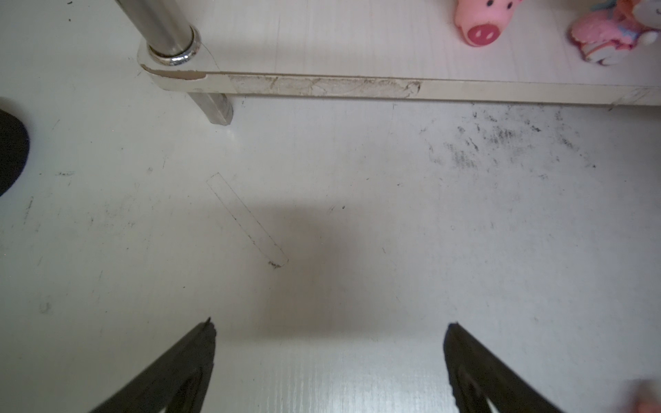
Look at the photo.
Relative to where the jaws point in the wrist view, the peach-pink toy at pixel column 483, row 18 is 11.8cm up.
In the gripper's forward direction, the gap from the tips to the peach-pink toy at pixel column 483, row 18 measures 10.0cm.
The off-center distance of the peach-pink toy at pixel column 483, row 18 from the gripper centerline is 8.8cm to the right.
